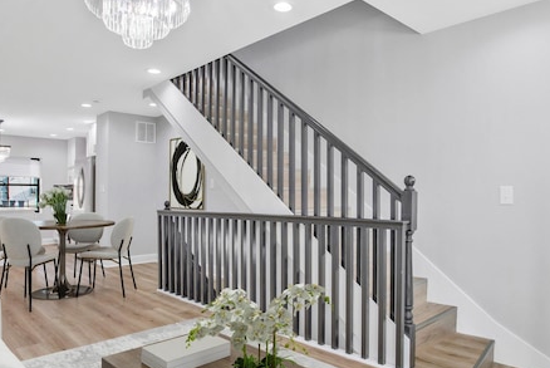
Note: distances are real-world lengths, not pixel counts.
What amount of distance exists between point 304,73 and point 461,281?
271 cm

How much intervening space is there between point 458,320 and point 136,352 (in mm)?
2446

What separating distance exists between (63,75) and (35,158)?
570 centimetres

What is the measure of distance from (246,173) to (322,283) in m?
1.38

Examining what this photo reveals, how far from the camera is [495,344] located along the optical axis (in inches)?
117

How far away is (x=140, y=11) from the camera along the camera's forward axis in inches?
93.4

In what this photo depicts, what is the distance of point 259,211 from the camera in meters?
3.68

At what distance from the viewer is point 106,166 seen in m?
6.82

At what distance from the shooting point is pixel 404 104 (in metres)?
3.68

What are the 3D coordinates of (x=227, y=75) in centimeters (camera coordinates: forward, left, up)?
(429, 47, 109)

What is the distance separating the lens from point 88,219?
17.8 feet

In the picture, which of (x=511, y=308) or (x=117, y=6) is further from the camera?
(x=511, y=308)

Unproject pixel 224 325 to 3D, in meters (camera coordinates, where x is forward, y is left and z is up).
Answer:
(1.50, 0.18, -0.52)

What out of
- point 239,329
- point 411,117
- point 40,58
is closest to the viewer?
point 239,329

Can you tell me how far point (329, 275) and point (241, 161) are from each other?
147cm

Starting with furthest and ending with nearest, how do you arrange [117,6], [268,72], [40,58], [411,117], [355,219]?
[268,72], [40,58], [411,117], [355,219], [117,6]

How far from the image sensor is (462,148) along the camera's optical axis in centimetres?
329

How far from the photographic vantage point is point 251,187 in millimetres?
3781

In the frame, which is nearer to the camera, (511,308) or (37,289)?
(511,308)

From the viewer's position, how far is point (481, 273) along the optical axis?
313 centimetres

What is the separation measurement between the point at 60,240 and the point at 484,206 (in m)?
4.42

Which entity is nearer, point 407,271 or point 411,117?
point 407,271

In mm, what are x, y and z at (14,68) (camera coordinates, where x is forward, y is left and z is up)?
(4622, 2763, 1217)
